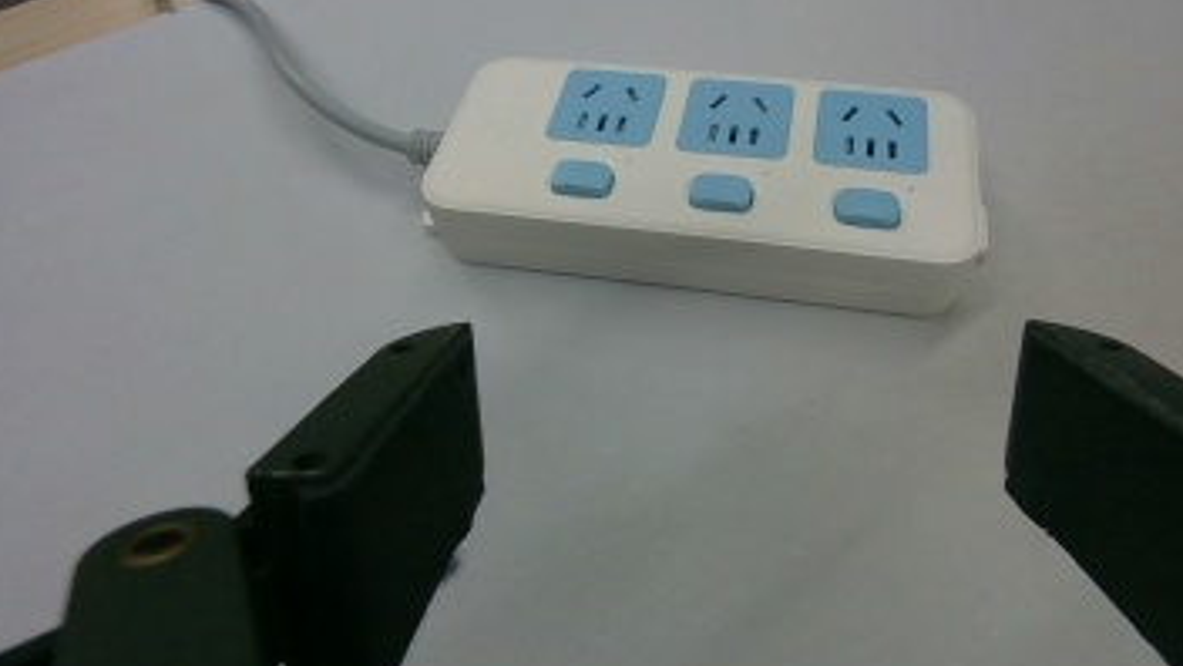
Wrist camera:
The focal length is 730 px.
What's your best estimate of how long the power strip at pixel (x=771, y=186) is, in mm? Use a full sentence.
In the real world, the longest dimension of the power strip at pixel (x=771, y=186) is about 164 millimeters.
